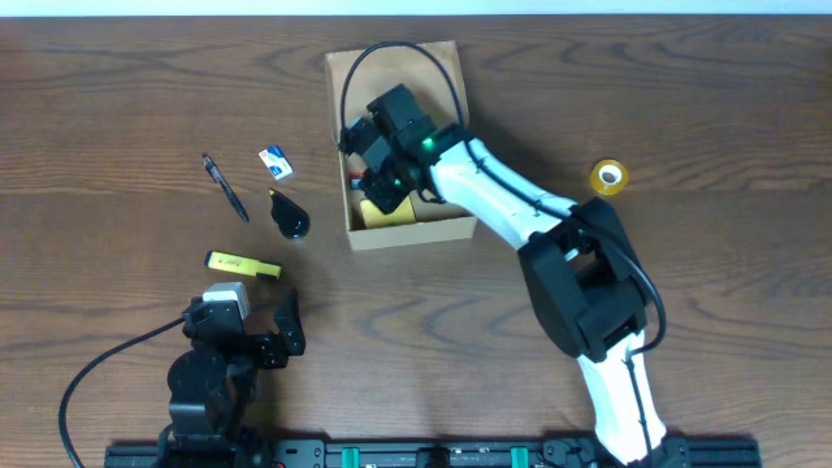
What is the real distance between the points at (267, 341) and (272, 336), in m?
0.008
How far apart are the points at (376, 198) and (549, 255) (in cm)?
36.3
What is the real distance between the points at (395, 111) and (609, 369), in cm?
37.8
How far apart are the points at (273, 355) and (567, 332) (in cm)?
36.2
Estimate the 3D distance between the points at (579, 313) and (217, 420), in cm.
37.7
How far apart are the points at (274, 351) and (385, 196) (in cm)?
26.0
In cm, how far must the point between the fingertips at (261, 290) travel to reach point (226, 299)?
4.8
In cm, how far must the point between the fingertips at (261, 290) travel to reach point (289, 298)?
6.0
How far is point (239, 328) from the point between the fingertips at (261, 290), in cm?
8.4
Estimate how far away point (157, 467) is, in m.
0.61
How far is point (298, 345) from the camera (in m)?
0.73
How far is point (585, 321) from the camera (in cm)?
53.0
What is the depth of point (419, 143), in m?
0.68
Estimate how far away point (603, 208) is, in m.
0.52
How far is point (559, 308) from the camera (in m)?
0.52
